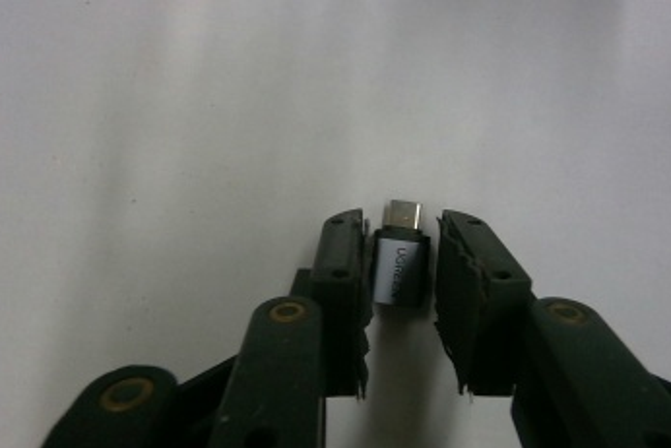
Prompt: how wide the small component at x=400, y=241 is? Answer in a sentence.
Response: The true width of the small component at x=400, y=241 is 1.2 centimetres.

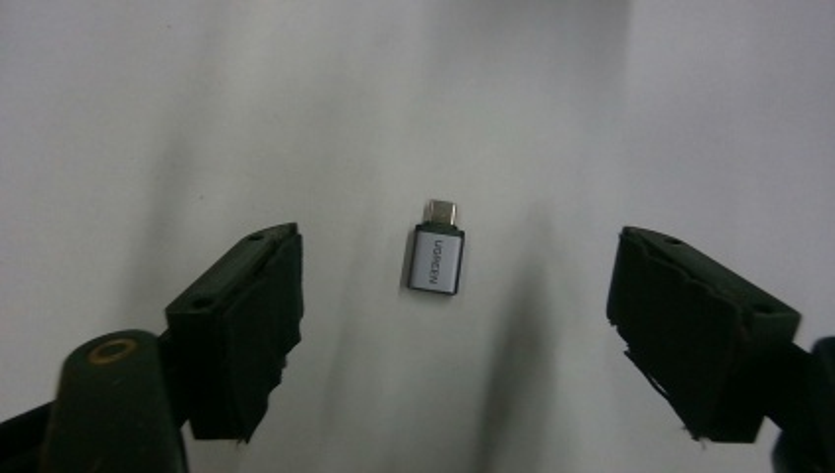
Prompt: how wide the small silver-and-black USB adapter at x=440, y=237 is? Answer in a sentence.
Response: The true width of the small silver-and-black USB adapter at x=440, y=237 is 1.3 centimetres.

